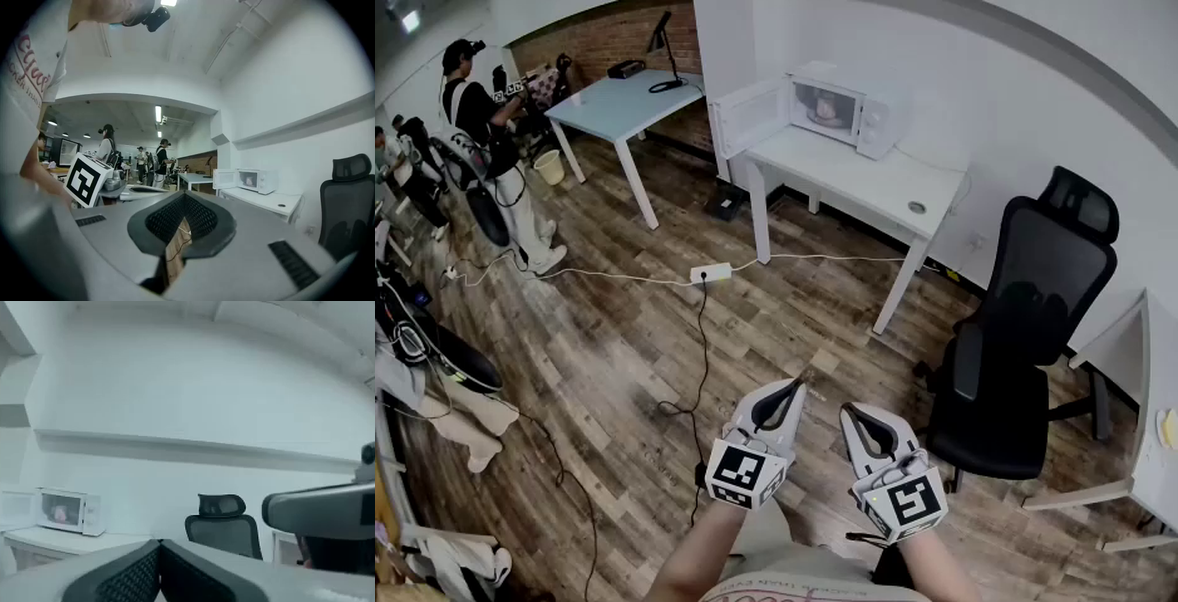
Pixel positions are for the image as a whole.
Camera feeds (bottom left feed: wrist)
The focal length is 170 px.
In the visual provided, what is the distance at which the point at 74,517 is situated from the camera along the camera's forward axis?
3.051 ft

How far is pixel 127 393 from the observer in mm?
1382

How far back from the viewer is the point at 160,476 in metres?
1.423

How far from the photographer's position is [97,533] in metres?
0.895

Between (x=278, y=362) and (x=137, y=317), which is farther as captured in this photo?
(x=278, y=362)

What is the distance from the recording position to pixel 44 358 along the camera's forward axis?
1.123 metres

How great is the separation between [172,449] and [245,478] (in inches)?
28.56

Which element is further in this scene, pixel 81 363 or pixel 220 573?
pixel 81 363

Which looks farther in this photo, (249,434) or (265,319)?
(265,319)

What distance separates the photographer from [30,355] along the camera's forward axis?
3.553ft

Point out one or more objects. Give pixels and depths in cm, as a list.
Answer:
- microwave (70, 509): 94.0 cm

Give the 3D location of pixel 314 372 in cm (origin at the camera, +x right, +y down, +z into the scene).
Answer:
(182.4, -110.7, 209.6)

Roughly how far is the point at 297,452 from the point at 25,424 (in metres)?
2.519

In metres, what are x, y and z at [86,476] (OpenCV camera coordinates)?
(-0.842, 0.211, 1.281)

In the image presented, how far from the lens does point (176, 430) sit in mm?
1383

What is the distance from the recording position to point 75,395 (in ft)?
4.183

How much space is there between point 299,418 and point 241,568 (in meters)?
2.108

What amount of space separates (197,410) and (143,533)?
1.129m
